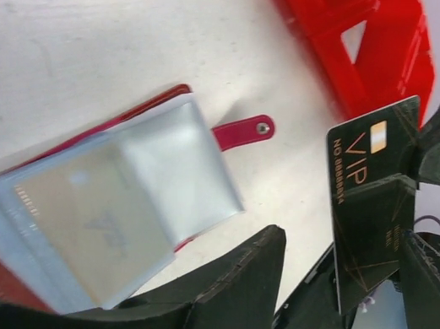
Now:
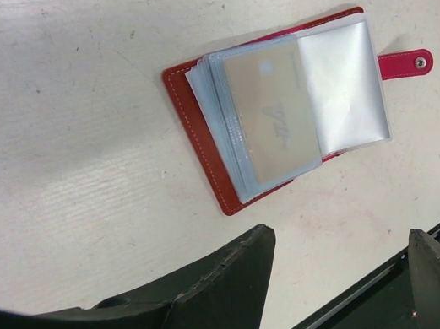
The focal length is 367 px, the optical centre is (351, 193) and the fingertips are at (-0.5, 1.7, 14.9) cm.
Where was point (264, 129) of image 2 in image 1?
[92, 245]
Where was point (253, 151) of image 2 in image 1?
[83, 274]
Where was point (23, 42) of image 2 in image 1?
out of view
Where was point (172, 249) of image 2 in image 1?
out of view
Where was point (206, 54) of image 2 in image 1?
out of view
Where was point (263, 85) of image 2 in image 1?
[78, 199]
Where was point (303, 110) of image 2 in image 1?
[139, 208]
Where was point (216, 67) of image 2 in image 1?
[5, 197]
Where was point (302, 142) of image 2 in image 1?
[145, 243]
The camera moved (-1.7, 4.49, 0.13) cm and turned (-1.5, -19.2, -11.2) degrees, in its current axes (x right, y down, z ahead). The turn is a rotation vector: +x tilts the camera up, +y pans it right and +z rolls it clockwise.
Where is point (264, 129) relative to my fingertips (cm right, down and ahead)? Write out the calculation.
Same point in image 1: (92, 245)
Lens distortion: small
With the camera's turn undone = (92, 245) rotated by (1.5, 19.2, 11.2) degrees = (242, 196)
Disparity in y = 196 - 129 = 67 px
Pixels from centre = 196 - 193 = 3 px
Depth = (focal length * move down - pixels from centre * move ahead) / disparity = (367 * 4.49 - 3 * 0.13) / 67 = (1647.83 - 0.39) / 67 = 1647.44 / 67 = 24.6 cm
Right of the camera = (x - centre x) * depth / focal length = (264 - 351) * 24.6 / 367 = -5.8 cm
Down from the camera = (y - centre y) * depth / focal length = (129 - 193) * 24.6 / 367 = -4.3 cm
Offset = (right, down, depth) - fingertips = (-5.8, -4.3, 24.6) - (-0.5, 1.7, 14.9) = (-5.3, -6.0, 9.7) cm
Is that point where the fingertips would close? no
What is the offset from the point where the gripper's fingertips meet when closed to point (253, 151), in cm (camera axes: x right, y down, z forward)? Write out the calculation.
Same point in image 1: (83, 274)
Lens distortion: small
With the camera's turn undone = (83, 274) rotated by (1.5, 19.2, 11.2) degrees = (232, 218)
Disparity in y = 218 - 151 = 67 px
Pixels from centre = 218 - 193 = 25 px
Depth = (focal length * move down - pixels from centre * move ahead) / disparity = (367 * 4.49 - 25 * 0.13) / 67 = (1647.83 - 3.25) / 67 = 1644.58 / 67 = 24.5 cm
Right of the camera = (x - centre x) * depth / focal length = (253 - 351) * 24.5 / 367 = -6.5 cm
Down from the camera = (y - centre y) * depth / focal length = (151 - 193) * 24.5 / 367 = -2.8 cm
Offset = (right, down, depth) - fingertips = (-6.5, -2.8, 24.5) - (-0.5, 1.7, 14.9) = (-6.0, -4.5, 9.6) cm
Is that point where the fingertips would close? no
